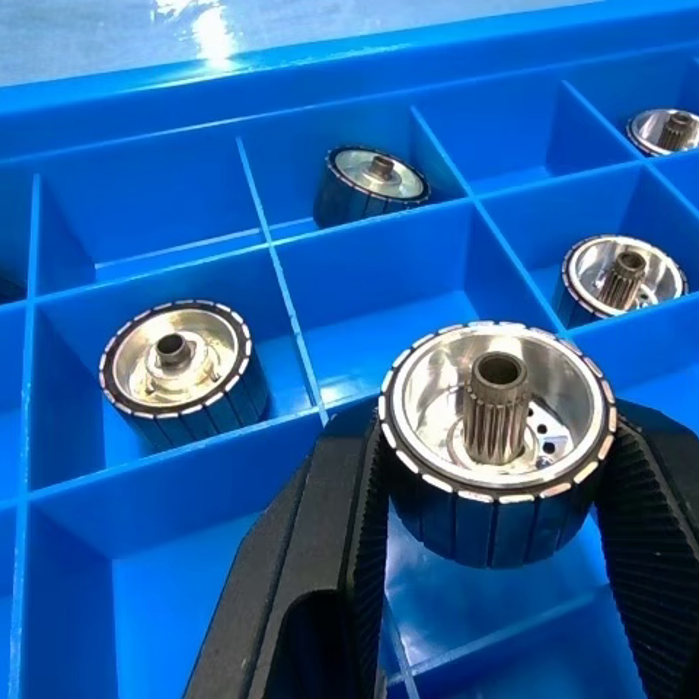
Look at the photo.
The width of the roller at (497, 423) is 3.2 cm.
